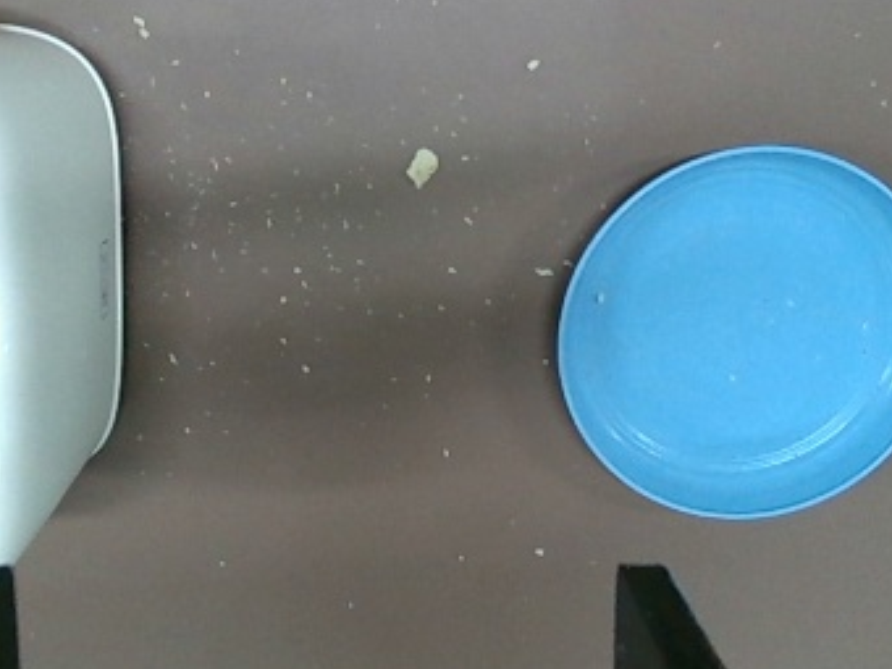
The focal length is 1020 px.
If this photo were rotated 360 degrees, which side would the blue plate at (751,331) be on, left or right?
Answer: right
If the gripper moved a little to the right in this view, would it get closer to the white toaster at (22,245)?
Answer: no
